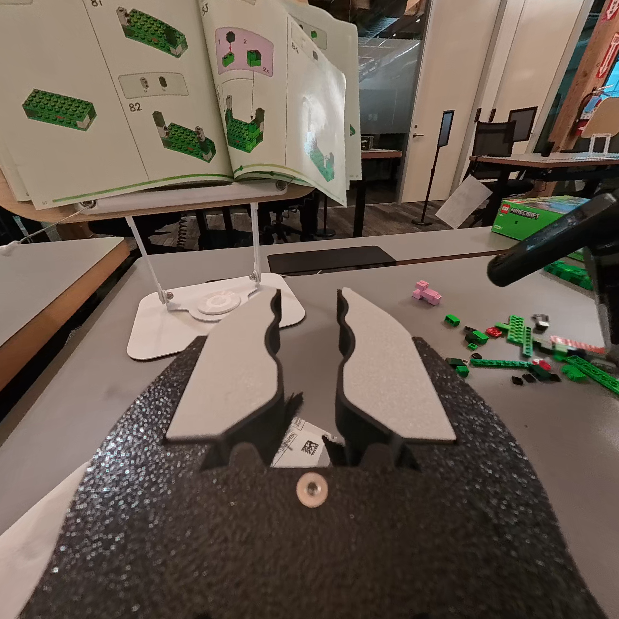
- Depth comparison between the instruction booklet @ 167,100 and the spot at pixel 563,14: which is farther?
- The spot at pixel 563,14 is farther.
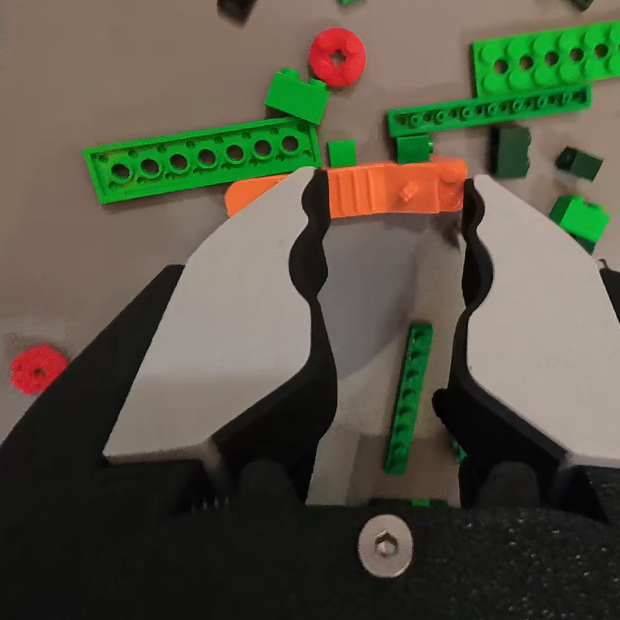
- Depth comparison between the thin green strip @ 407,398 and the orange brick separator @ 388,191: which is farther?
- The thin green strip is farther.
